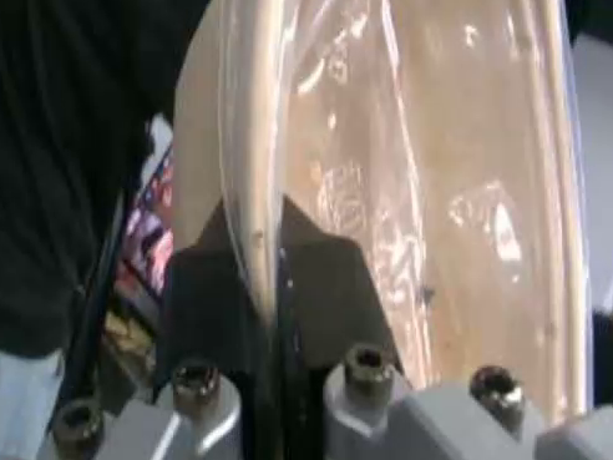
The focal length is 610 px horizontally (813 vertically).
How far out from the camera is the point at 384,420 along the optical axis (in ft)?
0.317

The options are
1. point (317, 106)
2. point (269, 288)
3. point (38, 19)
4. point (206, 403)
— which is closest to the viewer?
point (206, 403)

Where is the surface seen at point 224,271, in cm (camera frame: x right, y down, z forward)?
(-1.6, 0.6, 12.0)

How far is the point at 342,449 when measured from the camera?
97 millimetres

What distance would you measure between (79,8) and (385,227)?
58.2cm

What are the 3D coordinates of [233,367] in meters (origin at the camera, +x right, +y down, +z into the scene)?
(-0.012, 0.017, 0.102)

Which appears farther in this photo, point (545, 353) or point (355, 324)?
point (545, 353)

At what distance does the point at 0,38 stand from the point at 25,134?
0.297 ft

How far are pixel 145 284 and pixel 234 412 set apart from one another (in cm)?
137.7

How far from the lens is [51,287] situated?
75.5cm

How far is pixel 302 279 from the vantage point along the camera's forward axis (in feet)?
0.387

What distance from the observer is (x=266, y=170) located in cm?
12.2

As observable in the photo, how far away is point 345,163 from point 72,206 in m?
0.643

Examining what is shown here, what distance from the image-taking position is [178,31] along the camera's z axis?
0.709 metres

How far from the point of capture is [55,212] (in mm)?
734

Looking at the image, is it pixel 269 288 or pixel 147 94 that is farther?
pixel 147 94

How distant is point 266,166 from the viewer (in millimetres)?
122

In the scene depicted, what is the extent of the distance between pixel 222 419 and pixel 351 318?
2.9 centimetres

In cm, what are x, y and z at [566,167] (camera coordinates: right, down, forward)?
(8.4, -1.6, 21.6)

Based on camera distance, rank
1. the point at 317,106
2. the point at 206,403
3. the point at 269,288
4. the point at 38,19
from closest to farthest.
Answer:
the point at 206,403 → the point at 269,288 → the point at 317,106 → the point at 38,19

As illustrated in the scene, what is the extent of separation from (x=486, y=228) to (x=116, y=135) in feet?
2.056

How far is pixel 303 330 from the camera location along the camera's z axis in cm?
10.8

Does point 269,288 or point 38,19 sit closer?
point 269,288
